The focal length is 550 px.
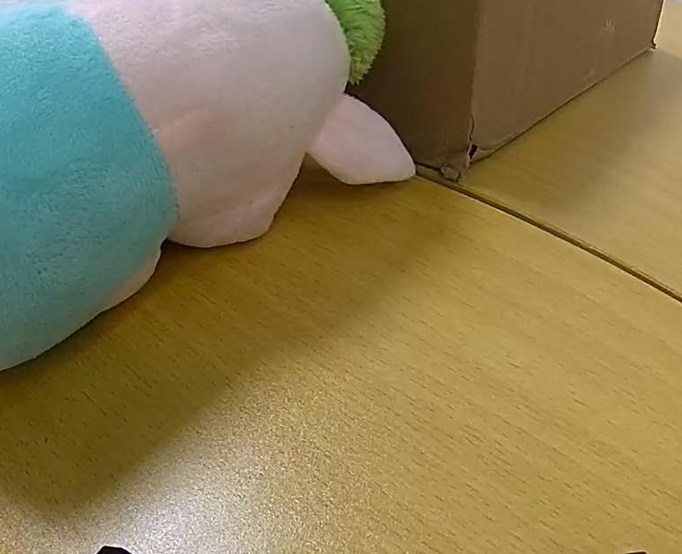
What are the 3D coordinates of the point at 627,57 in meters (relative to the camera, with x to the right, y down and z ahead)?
(0.185, -0.158, 0.312)

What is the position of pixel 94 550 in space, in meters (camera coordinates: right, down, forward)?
(-0.058, 0.060, 0.105)

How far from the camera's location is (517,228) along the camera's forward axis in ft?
0.595

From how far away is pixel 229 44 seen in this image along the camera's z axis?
0.126 meters

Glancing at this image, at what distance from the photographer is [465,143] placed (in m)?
0.195

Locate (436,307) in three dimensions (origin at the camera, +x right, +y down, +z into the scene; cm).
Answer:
(2.7, 0.8, 15.4)

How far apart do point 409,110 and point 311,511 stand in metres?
0.151

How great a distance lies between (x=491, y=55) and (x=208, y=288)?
123 mm

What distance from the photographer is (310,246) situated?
17.7cm

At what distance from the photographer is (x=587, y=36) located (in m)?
0.237

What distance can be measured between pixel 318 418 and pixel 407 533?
0.036 metres

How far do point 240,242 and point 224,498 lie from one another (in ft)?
0.292

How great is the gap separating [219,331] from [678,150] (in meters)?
0.233

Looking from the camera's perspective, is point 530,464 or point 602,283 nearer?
point 530,464

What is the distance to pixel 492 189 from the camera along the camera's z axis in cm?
20.0

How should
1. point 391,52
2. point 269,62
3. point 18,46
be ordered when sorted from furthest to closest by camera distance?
point 391,52, point 269,62, point 18,46

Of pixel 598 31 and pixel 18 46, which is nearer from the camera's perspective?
pixel 18 46

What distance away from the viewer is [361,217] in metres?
0.188

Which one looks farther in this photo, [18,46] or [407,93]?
[407,93]

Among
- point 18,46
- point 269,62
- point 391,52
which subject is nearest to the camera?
point 18,46

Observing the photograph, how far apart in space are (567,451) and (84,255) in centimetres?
12.4

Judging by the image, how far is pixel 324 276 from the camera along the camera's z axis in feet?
0.547

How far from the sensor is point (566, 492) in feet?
0.358
